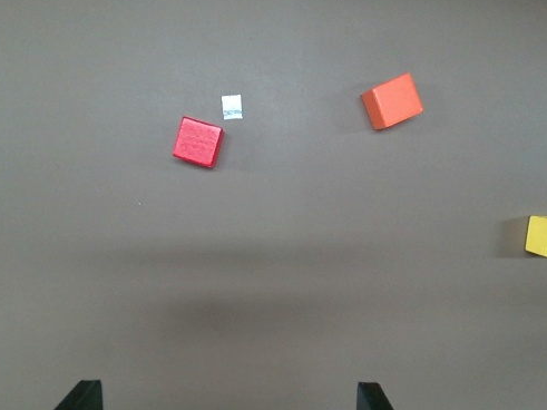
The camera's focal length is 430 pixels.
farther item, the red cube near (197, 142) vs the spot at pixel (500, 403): the spot at pixel (500, 403)
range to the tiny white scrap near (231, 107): 22.1in
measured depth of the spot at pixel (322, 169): 22.7in
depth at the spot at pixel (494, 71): 22.8in
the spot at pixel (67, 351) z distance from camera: 22.7in
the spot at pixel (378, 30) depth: 22.2in
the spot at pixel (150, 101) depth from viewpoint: 21.8in
